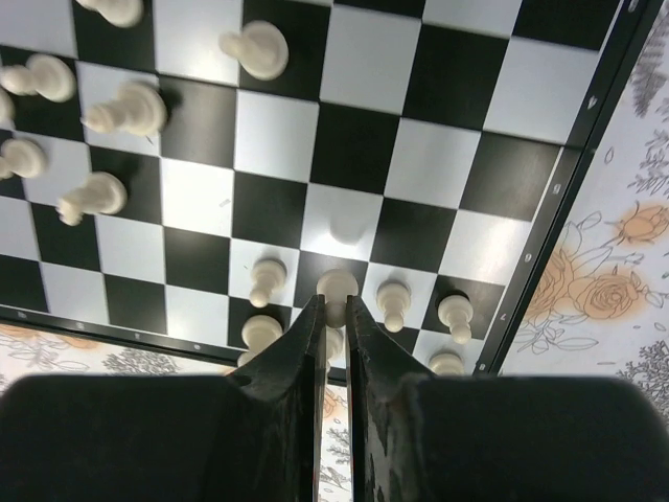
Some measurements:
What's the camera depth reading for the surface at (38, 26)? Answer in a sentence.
It's about 5.9 in away.
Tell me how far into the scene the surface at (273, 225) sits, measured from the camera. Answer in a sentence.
The surface at (273, 225) sits about 7.1 in away.
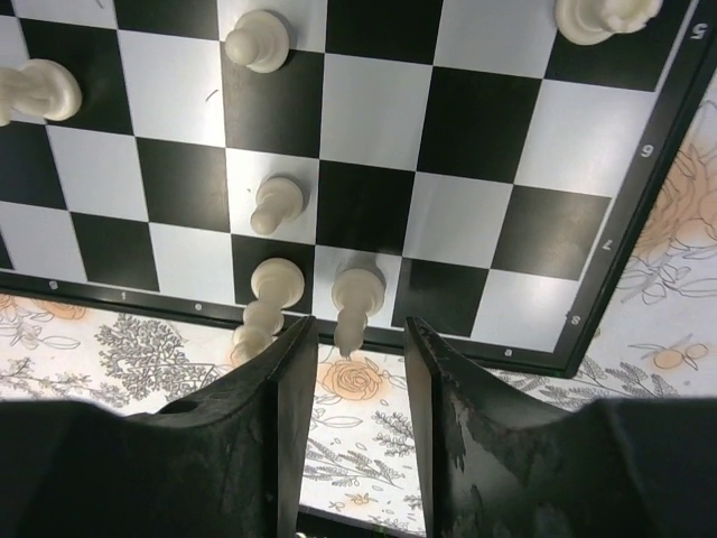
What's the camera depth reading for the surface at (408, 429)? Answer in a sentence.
It's about 8.9 in away.
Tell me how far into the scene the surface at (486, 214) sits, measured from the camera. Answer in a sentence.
The surface at (486, 214) sits about 5.8 in away.
